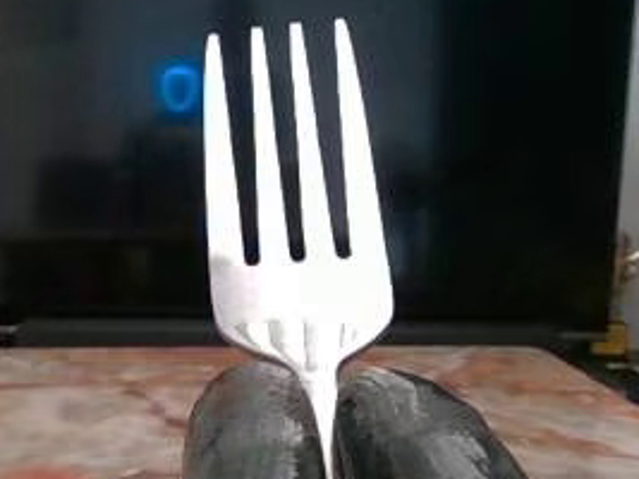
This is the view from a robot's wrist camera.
Input: I need to know: is pixel (353, 99) nearer the camera than the fork seen at (297, 300) is?
Output: no
Input: Determine whether pixel (312, 176) is located at a distance greater than 20 cm from the camera.
Output: no
Input: How far does the camera sit from pixel (113, 463)? A rough figure will do.
Output: 56 cm
Input: Is pixel (168, 417) located more distant from the camera compared to pixel (125, 353)?
Output: no
